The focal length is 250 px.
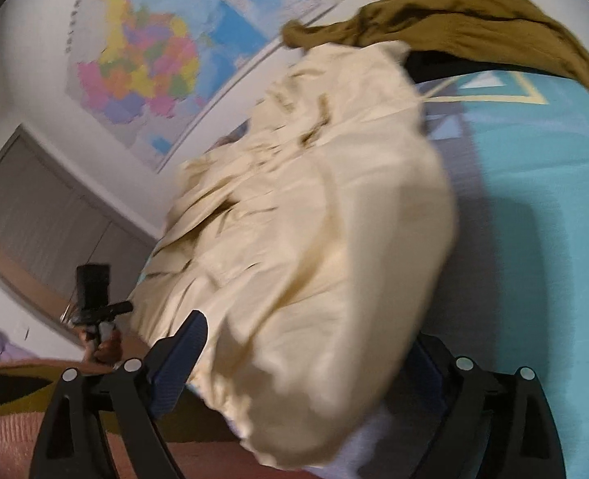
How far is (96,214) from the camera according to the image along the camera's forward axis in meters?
1.255

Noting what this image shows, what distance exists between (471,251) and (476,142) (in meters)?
0.087

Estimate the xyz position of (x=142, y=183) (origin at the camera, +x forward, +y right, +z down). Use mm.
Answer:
(1048, -747, -280)

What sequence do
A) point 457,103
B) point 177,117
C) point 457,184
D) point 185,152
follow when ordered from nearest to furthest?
point 457,184
point 457,103
point 177,117
point 185,152

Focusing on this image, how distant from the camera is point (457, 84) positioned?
0.567 ft

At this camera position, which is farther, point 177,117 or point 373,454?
point 177,117

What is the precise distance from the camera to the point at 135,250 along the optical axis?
1.428 meters

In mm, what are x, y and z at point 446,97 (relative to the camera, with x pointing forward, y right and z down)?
(176, 142, -134)

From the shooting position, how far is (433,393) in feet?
0.209

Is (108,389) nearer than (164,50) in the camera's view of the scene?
Yes

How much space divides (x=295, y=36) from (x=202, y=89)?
1.091 feet

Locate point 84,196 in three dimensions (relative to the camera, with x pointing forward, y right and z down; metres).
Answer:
(1.198, -1.372, -0.293)

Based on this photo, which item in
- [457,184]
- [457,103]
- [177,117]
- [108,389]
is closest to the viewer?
[108,389]

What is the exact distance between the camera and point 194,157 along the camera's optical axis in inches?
30.29

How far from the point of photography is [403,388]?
0.300ft

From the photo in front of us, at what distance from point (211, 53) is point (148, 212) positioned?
1.187 metres

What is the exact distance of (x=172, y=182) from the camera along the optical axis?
3.137ft

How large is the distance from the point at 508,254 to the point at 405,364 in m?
0.074

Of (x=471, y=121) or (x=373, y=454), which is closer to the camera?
(x=373, y=454)

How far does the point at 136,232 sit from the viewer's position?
56.97 inches

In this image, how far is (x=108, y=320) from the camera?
327 mm

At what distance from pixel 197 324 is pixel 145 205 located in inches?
56.54

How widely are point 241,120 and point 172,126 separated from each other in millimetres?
262
